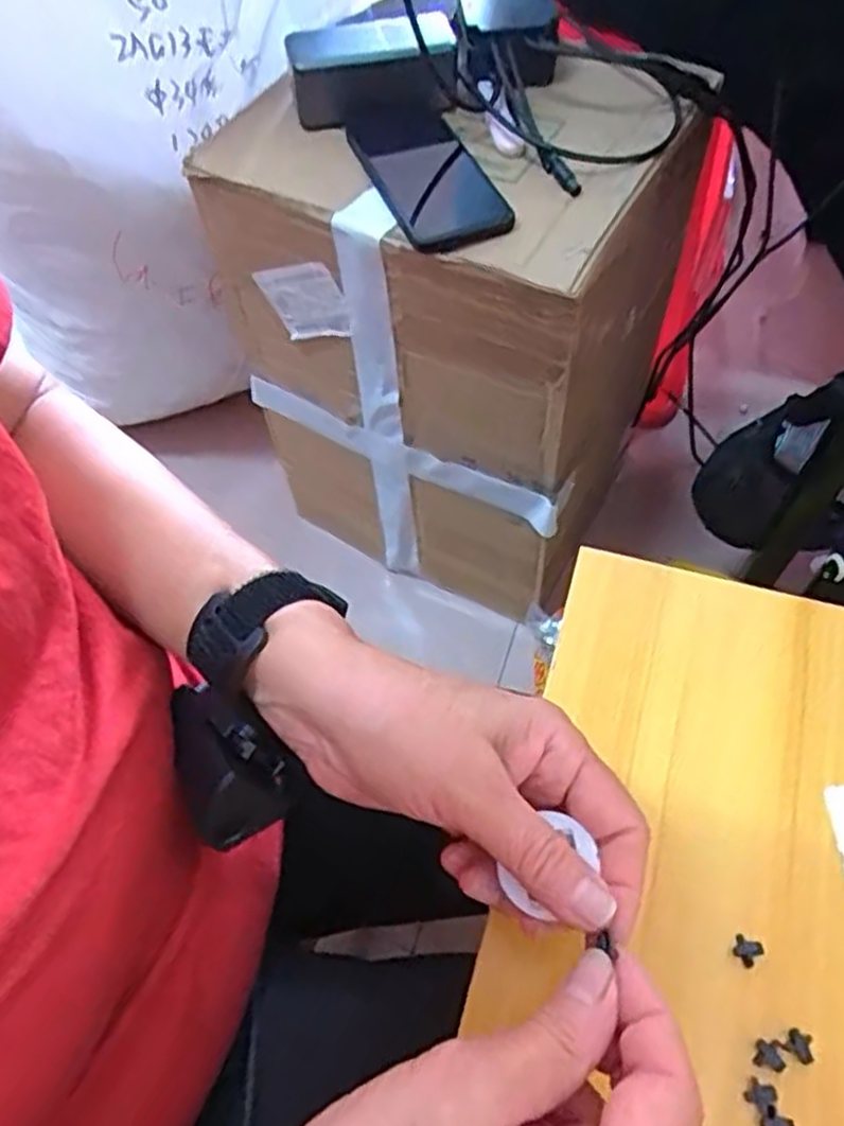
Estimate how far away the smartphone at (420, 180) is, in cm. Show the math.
Opposite edges: (383, 109), (472, 244)
Physical span across the view ≈ 11.9 cm
Span in pixels = √((472 - 383)² + (244 - 109)²) = 162 px
Focal length ≈ 780 px
Depth = focal length · physical span / span in pixels = 780 · 11.9 / 162 = 57.3 cm
